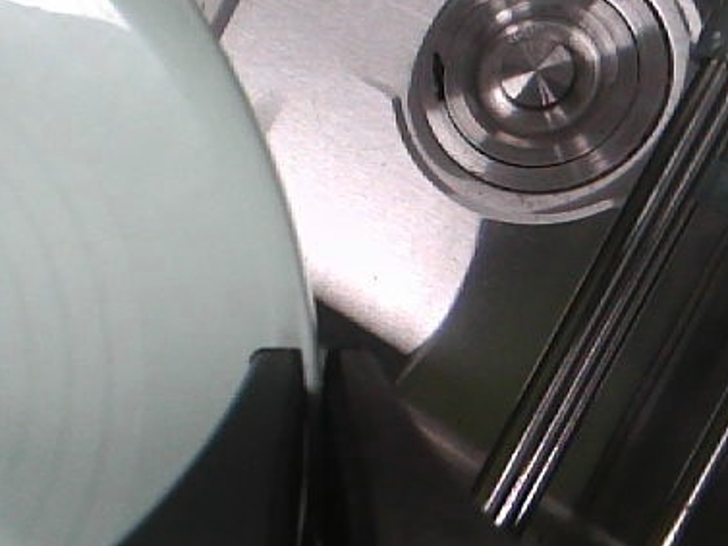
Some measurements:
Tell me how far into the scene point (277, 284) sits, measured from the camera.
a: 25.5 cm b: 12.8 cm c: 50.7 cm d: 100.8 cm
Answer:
b: 12.8 cm
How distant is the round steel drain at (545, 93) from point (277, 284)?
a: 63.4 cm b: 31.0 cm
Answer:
b: 31.0 cm
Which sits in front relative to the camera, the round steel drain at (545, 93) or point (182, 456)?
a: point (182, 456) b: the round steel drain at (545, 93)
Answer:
a: point (182, 456)
